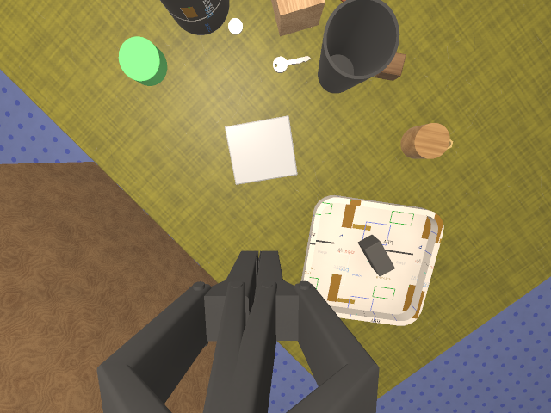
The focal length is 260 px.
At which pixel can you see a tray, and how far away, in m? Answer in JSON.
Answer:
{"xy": [352, 268], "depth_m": 0.382}

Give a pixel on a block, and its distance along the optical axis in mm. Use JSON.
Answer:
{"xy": [261, 150], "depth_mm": 263}

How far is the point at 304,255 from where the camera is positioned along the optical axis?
0.38 m

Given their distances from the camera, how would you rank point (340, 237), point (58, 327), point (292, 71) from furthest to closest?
point (58, 327), point (340, 237), point (292, 71)

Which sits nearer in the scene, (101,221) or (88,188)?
(101,221)

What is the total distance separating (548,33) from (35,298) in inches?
35.58

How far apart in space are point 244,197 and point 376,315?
26.2 centimetres

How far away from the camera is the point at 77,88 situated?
342 millimetres

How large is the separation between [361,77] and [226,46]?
0.614ft

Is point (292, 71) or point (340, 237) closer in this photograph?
point (292, 71)

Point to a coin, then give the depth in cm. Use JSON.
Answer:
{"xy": [235, 26], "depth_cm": 32.4}

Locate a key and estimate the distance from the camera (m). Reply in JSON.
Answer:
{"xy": [285, 63], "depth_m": 0.331}

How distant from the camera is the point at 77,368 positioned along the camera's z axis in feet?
1.54

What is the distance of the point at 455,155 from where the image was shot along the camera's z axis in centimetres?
35.4

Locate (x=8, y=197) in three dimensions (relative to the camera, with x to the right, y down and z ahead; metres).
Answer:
(-0.612, -0.021, 0.595)

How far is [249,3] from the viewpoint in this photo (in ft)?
1.05

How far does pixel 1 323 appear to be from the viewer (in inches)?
16.85

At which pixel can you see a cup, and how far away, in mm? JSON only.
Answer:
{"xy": [356, 44], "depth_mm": 296}

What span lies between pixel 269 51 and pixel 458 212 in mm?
340

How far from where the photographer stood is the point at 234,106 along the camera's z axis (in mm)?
344

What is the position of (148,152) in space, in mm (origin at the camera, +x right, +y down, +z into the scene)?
(-174, -74, 356)

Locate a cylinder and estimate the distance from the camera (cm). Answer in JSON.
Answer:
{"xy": [425, 141], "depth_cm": 31.5}

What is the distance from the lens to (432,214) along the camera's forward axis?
350 mm
